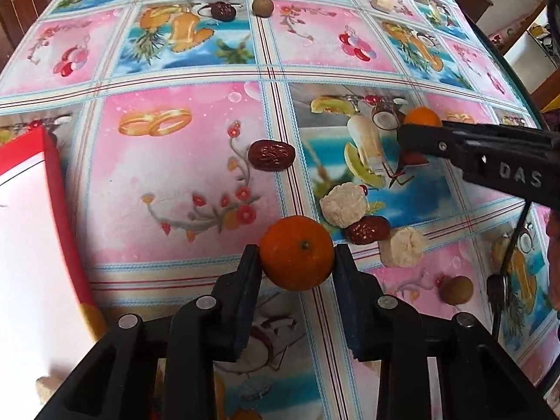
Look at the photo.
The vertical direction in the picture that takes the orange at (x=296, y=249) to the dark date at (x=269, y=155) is up.
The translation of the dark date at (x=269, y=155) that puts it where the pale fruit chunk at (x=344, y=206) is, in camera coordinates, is 0.04 m to the right, 0.03 m down and 0.01 m back.
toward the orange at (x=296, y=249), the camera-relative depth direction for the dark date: closer
